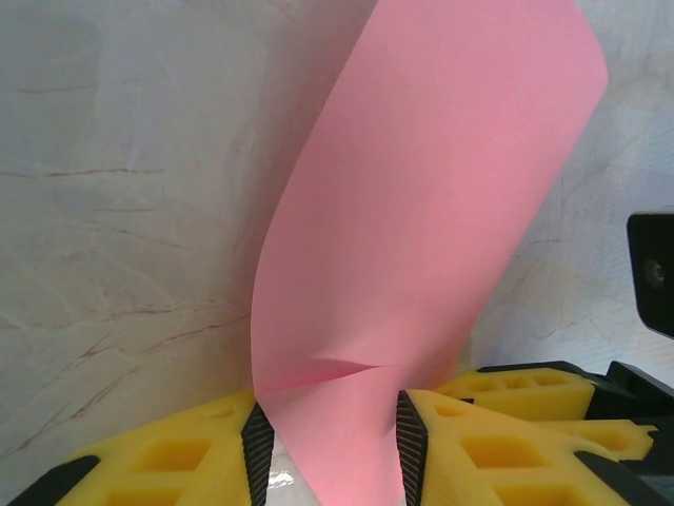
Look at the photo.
Which one is more in the foreground, point (x=535, y=390) or point (x=225, y=430)? Reply in plain English.
=> Comparing point (x=535, y=390) with point (x=225, y=430), the nearer to the camera is point (x=225, y=430).
Let me know the depth of point (x=593, y=278). Reply in plain English.
=> In camera coordinates, point (x=593, y=278) has a depth of 21.5 cm.
What's the camera's distance to point (x=136, y=89)? Reply in plain English.
=> From the viewpoint of this photo, point (x=136, y=89) is 6.4 cm away.
the depth at point (x=628, y=115)? Reply in plain English.
=> The estimated depth of point (x=628, y=115) from the camera is 17.7 cm.
How much larger is the depth of point (x=566, y=83) than that of point (x=54, y=277)? Reply in plain English.
=> Depth-wise, point (x=566, y=83) exceeds point (x=54, y=277) by 7.1 cm.
Between point (x=566, y=83) and point (x=593, y=278), how far is it? Reply in plain English.
=> Straight-line distance, point (x=593, y=278) to point (x=566, y=83): 12.0 cm.
